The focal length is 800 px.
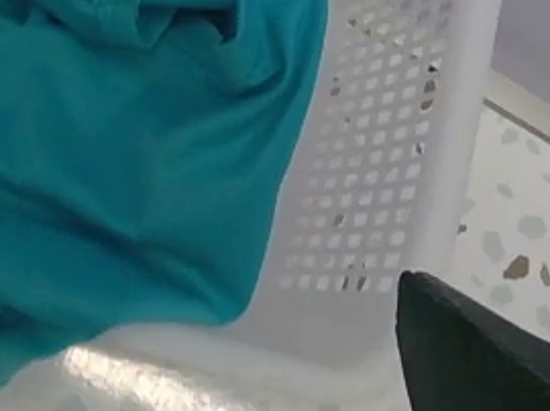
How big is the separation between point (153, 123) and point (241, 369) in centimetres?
9.5

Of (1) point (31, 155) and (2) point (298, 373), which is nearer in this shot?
(1) point (31, 155)

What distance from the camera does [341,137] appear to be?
1.314 feet

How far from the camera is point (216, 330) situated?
0.992 feet

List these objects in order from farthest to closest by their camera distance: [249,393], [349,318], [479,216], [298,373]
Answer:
[479,216]
[249,393]
[349,318]
[298,373]

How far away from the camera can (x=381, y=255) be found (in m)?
0.348

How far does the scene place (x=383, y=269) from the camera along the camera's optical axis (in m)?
0.342

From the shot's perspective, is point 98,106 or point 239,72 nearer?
point 239,72

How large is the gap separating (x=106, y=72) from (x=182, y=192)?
5.9 centimetres

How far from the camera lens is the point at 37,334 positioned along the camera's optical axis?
0.251 meters

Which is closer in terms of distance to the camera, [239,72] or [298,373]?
[239,72]

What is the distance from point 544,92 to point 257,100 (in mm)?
295

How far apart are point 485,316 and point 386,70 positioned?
0.282 m

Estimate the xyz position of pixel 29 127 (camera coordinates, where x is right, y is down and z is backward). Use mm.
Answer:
(-90, -29, -284)

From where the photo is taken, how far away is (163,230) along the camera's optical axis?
27.3 centimetres

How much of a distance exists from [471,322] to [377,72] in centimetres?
29.0

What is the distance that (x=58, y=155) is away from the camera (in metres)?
0.281

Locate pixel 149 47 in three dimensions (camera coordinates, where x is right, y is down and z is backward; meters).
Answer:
(-0.047, -0.058, -0.289)

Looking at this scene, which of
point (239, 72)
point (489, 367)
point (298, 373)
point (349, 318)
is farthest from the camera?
point (349, 318)

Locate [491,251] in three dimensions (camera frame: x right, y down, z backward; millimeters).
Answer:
(123, 26, -470)

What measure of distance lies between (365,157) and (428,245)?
6.4 centimetres

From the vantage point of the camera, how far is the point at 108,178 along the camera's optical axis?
27.7cm

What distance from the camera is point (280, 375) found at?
0.299 m
